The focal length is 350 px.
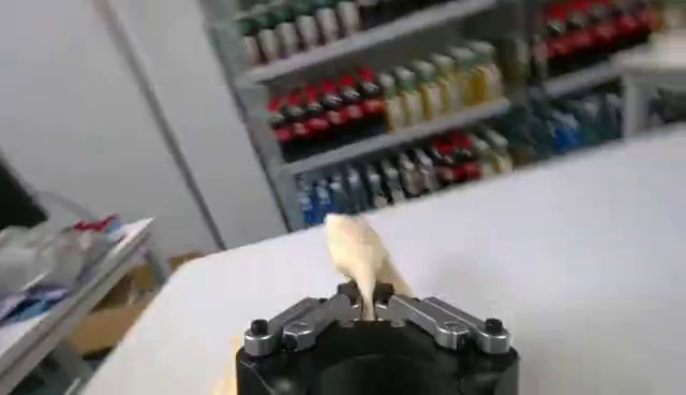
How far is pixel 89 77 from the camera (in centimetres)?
184.3

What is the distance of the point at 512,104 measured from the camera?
4.118 ft

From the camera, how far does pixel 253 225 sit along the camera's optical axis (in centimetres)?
215.2

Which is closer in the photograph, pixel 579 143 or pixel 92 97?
pixel 579 143

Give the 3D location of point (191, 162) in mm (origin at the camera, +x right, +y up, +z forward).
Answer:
(-850, 204, 2004)

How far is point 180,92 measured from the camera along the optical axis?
1864 millimetres

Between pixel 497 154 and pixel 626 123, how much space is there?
413mm

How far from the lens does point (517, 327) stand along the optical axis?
13.60 inches

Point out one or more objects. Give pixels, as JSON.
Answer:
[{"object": "T-shirt", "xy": [359, 257]}]

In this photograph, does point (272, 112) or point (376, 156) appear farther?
point (376, 156)

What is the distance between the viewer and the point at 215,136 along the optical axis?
1.947 meters

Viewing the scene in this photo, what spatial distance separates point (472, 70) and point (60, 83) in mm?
2048

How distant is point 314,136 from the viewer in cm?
134.2

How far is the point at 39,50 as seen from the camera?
179.7cm

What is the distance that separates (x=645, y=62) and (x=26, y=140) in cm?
280.4

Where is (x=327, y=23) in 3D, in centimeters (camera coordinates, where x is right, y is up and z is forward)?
(-4.6, 59.8, 120.3)

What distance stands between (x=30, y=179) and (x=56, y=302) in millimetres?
1885

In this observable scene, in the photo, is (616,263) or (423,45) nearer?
(616,263)
